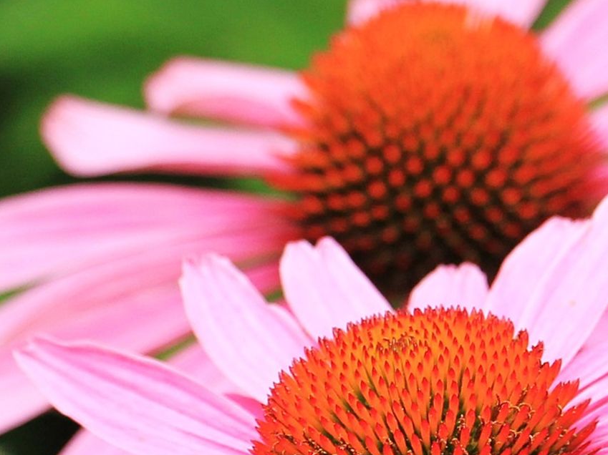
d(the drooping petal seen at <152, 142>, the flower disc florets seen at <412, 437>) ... 96 millimeters
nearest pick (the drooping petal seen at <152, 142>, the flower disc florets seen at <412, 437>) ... The flower disc florets
